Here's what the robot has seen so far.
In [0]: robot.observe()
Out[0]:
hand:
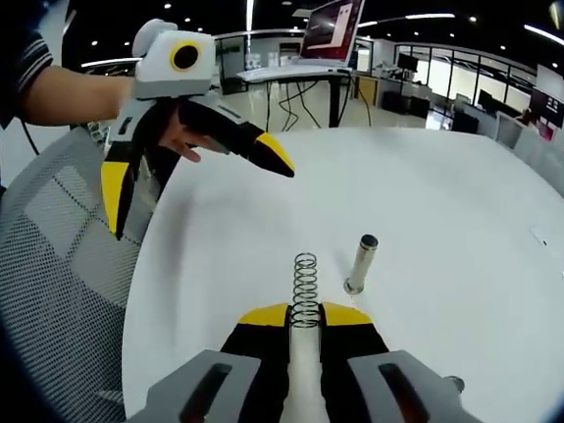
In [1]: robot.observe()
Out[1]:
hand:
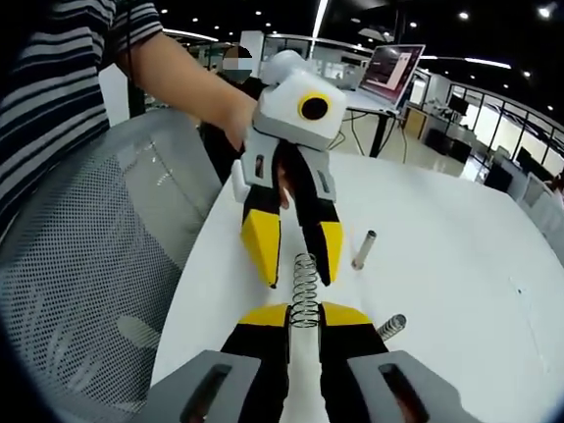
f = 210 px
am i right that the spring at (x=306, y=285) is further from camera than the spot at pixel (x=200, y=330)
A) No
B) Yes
A
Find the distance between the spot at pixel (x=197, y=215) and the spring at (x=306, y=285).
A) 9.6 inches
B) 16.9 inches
A
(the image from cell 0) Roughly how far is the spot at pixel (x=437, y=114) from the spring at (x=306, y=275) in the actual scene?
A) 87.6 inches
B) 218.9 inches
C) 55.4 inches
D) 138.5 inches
B
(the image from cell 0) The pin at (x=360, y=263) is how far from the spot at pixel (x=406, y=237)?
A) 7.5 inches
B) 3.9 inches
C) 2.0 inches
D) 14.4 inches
B
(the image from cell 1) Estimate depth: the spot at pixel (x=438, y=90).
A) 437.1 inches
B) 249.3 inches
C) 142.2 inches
C
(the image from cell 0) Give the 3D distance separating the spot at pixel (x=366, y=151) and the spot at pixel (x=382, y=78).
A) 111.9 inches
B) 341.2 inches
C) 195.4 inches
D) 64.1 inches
C
